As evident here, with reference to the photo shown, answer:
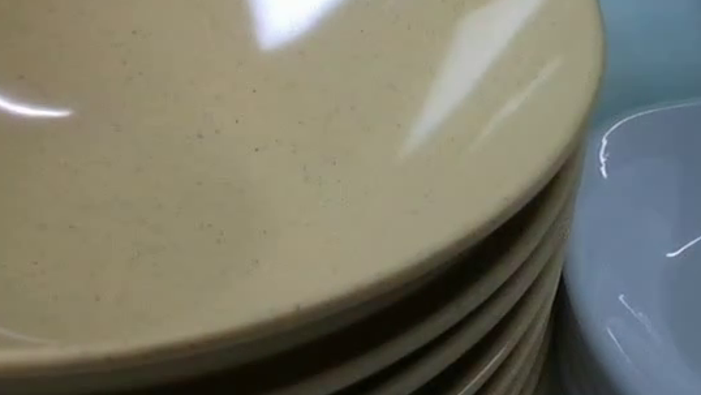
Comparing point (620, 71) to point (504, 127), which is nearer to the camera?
point (504, 127)

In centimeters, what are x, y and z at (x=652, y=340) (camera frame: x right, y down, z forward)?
(7.5, 3.6, 28.8)

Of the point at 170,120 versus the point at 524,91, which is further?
the point at 170,120

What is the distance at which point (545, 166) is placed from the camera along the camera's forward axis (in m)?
0.213

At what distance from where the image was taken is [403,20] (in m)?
0.317

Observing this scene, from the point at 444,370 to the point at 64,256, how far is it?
113 mm

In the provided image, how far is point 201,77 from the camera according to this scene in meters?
0.340

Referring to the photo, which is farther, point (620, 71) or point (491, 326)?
point (620, 71)

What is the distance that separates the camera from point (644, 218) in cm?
31.5

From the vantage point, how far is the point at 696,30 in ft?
1.674

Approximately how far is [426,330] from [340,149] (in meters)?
0.131

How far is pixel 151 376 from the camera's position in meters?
0.186

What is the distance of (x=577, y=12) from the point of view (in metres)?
0.260

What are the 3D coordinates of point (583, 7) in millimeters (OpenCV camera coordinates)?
(52, -43, 259)

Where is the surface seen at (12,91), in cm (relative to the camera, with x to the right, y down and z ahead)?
(-9.0, -2.9, 33.3)

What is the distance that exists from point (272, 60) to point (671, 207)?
0.393 feet

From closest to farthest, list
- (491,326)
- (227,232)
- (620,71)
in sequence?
1. (491,326)
2. (227,232)
3. (620,71)

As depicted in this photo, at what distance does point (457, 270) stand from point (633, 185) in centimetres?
12.1

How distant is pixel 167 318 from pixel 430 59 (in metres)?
0.093

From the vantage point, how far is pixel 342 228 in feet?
0.970

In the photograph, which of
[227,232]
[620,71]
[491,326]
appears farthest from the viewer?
[620,71]

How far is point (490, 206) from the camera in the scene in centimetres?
20.4

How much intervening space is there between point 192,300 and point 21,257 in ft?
0.147
